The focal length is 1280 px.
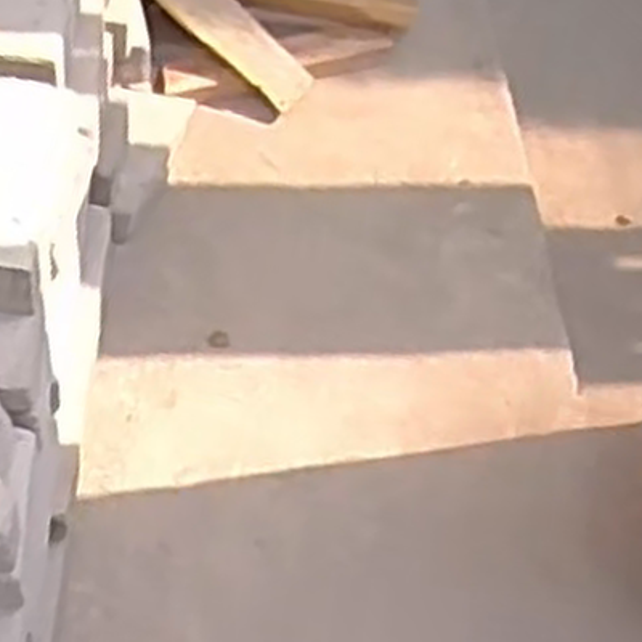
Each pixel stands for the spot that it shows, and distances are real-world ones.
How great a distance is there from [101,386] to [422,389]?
399 millimetres

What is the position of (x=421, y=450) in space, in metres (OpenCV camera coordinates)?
(0.123, 0.158, 1.586)

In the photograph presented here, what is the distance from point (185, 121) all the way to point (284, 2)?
0.799 feet

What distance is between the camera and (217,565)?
4.821 ft

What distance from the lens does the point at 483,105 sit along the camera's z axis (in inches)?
73.66

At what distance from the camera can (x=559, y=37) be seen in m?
2.111

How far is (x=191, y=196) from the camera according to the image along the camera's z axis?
162.4 cm

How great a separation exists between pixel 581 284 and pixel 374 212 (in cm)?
36.1

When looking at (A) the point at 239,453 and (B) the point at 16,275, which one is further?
(A) the point at 239,453

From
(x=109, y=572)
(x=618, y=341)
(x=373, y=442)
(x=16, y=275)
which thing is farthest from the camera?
(x=618, y=341)

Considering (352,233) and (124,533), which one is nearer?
(124,533)

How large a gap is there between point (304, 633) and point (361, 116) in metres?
0.746

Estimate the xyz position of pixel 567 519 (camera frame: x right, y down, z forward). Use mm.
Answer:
(290, 233, 1537)

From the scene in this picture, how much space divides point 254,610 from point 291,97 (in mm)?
708

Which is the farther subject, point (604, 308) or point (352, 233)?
point (604, 308)

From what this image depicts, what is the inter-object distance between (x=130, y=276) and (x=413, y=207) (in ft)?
1.282

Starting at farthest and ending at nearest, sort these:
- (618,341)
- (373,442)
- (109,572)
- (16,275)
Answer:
(618,341), (373,442), (109,572), (16,275)

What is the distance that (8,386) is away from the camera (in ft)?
3.517

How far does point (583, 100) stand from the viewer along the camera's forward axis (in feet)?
6.630

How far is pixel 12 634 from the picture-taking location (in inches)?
43.27

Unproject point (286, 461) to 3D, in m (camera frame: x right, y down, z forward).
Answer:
(-0.042, 0.169, 1.553)

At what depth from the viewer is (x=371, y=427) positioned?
159.2 cm

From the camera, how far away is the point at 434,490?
1.568 metres
